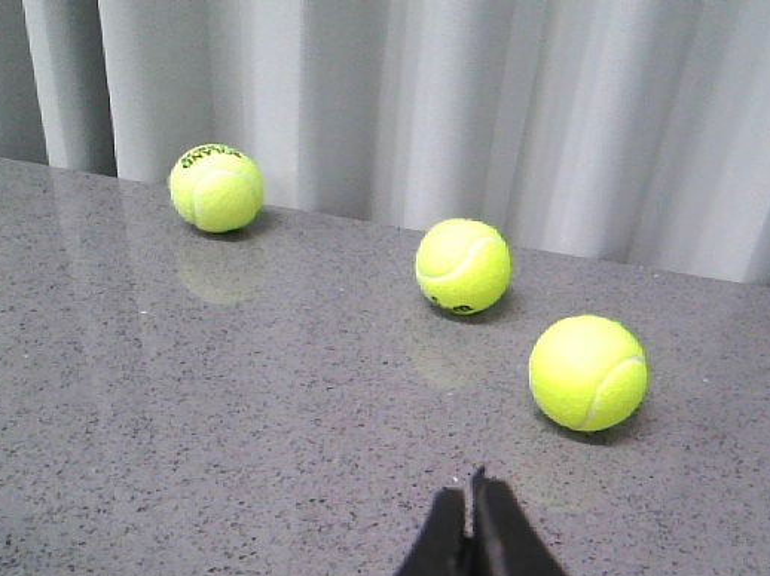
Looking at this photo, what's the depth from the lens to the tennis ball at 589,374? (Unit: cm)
About 39.5 cm.
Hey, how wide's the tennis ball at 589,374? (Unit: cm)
About 6.5 cm.
